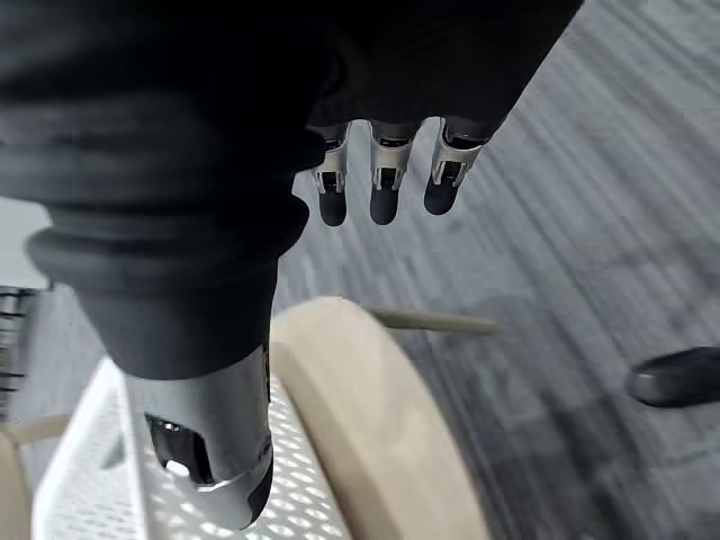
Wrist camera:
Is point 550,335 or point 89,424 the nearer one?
Point 89,424.
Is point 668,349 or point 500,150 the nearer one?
Point 668,349.
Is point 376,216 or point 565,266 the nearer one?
Point 376,216.
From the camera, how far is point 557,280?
569 millimeters.
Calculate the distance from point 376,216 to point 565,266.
510 millimeters.
